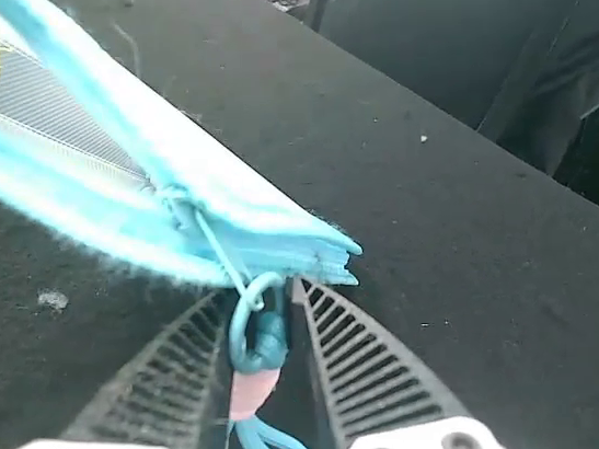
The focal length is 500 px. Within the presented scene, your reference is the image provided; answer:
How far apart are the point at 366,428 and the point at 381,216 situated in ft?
0.82

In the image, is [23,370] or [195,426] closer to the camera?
[195,426]

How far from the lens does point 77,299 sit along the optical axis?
0.26 m

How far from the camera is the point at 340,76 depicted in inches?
17.53

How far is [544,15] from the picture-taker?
52.9cm

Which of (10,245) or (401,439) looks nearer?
(401,439)

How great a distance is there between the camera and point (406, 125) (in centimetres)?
41.1

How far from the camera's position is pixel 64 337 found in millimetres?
240

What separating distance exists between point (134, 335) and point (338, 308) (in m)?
0.16

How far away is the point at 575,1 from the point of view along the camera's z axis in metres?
0.51

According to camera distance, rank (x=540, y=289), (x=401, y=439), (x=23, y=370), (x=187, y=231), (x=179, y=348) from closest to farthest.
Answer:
1. (x=401, y=439)
2. (x=179, y=348)
3. (x=187, y=231)
4. (x=23, y=370)
5. (x=540, y=289)

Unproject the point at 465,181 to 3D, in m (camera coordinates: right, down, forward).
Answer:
(0.126, -0.033, 0.374)

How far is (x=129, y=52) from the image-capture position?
1.343 feet

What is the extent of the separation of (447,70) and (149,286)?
50.3 cm

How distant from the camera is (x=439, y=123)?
423 mm

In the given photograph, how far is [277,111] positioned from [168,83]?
8.7 centimetres

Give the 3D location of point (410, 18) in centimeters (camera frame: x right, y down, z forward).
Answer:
(13.9, -25.9, 62.1)
